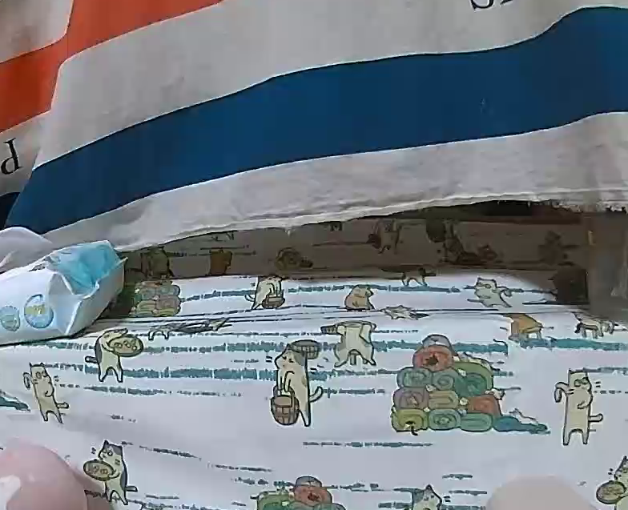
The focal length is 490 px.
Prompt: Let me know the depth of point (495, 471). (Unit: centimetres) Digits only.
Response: 29.8

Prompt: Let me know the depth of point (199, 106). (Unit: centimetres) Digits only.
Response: 37.5

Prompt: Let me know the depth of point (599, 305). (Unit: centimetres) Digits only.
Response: 32.4

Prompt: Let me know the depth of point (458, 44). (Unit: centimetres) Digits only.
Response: 32.8

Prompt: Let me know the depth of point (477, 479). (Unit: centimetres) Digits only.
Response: 29.9

